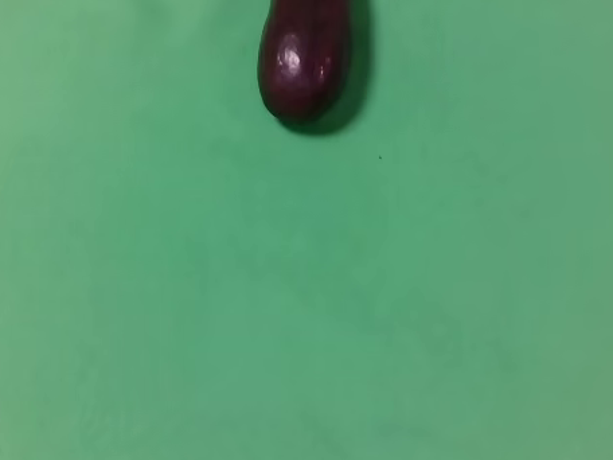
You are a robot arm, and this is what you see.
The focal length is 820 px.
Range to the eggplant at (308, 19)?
I'd estimate 0.373 meters.

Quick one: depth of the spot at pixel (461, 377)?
0.345 meters, roughly.

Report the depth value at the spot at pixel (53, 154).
The camera is 0.384 meters from the spot at pixel (53, 154).

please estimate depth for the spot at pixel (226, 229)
It's about 0.370 meters away.

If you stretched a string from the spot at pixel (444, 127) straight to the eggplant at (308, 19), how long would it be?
Close to 0.084 meters.

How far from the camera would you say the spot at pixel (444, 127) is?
Close to 0.397 meters.

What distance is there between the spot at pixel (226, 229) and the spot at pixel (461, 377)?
My estimate is 0.120 meters.

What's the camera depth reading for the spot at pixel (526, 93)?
Depth: 0.406 meters.

